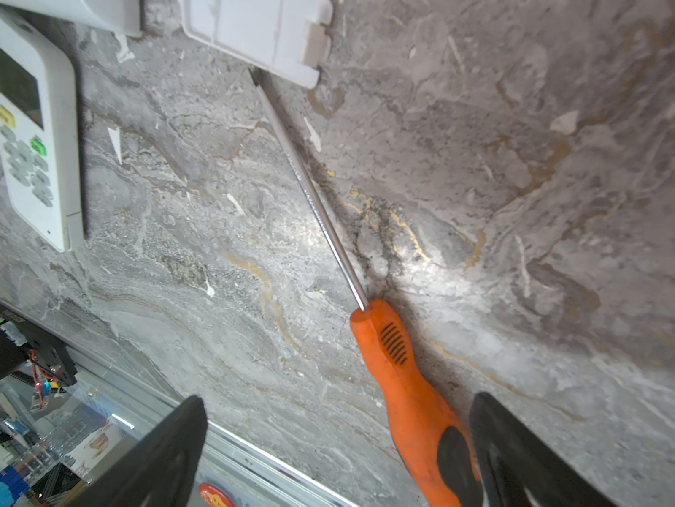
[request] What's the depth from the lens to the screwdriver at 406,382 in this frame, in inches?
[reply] 4.7 in
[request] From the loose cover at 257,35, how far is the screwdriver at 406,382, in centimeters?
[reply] 13.8 cm
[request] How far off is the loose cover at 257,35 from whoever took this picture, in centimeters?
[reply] 10.1 cm
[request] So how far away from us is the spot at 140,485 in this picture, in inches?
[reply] 2.5 in
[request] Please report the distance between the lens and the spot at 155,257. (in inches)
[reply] 7.4 in
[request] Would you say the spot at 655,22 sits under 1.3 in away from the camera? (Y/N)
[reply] N
